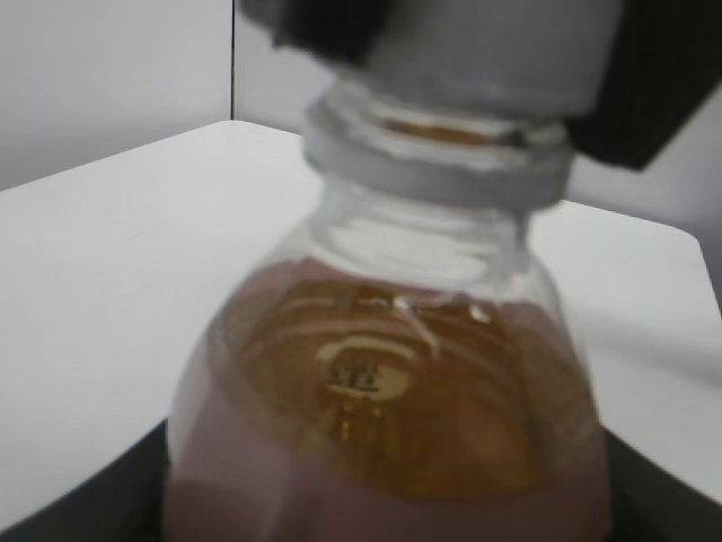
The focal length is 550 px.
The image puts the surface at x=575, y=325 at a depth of 12.9 in.
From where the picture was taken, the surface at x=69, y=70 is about 18.4 in away.
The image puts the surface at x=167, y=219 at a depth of 15.3 in.
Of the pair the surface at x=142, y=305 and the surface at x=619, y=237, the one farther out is the surface at x=619, y=237.
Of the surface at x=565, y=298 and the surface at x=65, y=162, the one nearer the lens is the surface at x=565, y=298.
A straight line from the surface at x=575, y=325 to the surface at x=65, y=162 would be 17.3 in long.
